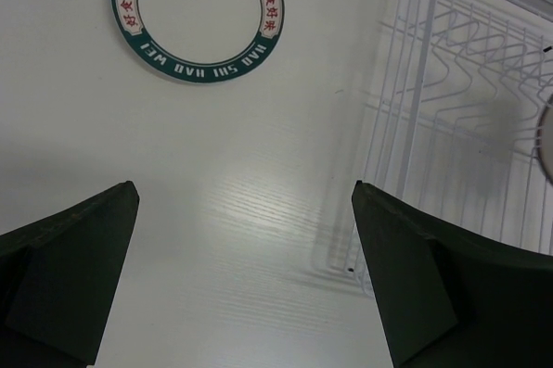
> You're trying to reach the teal-rimmed plate at <198, 5>. Move left or right?
[a] right [b] left
b
> I need the approach-axis distance from the fingertips to the teal-rimmed plate at <198, 5>.
[a] 28.9 cm [b] 9.2 cm [c] 19.7 cm [d] 13.4 cm
a
